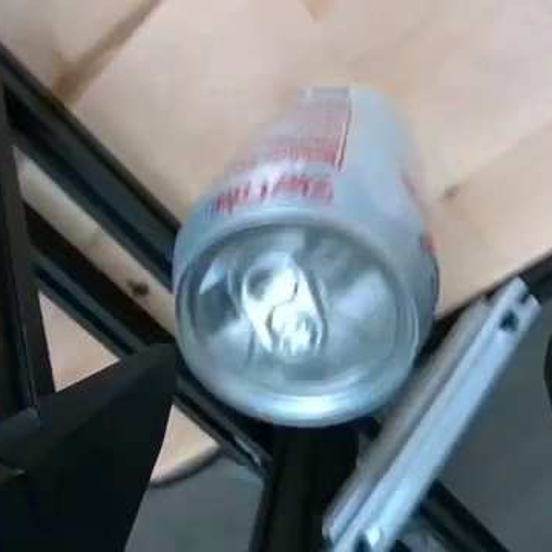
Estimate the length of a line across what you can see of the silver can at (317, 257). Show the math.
Real size ~ 6.2 cm
Opposite edges: (174, 292), (426, 232)
Size in the image = sqrt((426 - 174)**2 + (292 - 232)**2) = 259 px
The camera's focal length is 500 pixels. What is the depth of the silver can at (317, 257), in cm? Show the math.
Depth = focal length * real size / size in the image = 500 * 6.2 / 259 = 12.0 cm
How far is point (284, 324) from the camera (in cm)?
11.6
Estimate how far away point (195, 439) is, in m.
0.309
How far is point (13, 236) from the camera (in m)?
0.160
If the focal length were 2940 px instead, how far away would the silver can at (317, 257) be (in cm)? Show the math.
Depth = focal length * real size / size in the image = 2940 * 6.2 / 259 = 70.4 cm
